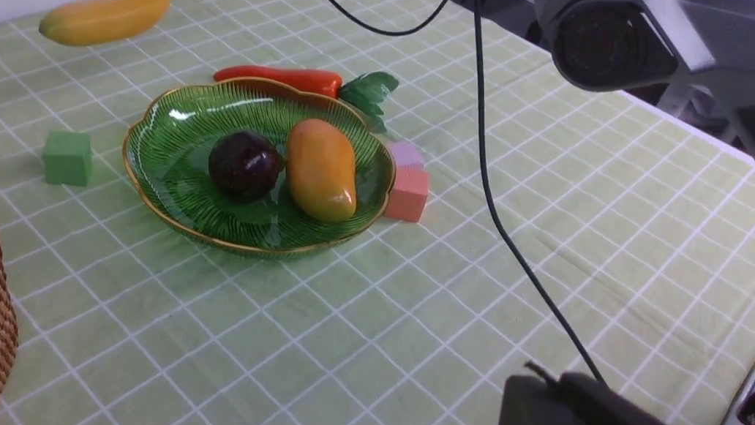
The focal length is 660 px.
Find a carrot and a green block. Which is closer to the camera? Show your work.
Carrot: pixel (314, 80), depth: about 69.4 cm
Green block: pixel (67, 150), depth: about 56.0 cm
Compare the depths: 56.0 < 69.4
Answer: green block
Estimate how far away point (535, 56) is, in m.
0.881
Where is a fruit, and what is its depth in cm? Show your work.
Position in the image: (320, 153)
Edge pixels: (286, 172), (354, 169)
Apparent size = sqrt((354 - 286)^2 + (172 - 169)^2) = 68 px
Physical size: about 5.9 cm
Depth = focal length * physical size / apparent size = 660 * 5.9 / 68 = 57.3 cm
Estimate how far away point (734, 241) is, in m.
0.661
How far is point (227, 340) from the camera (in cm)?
48.4
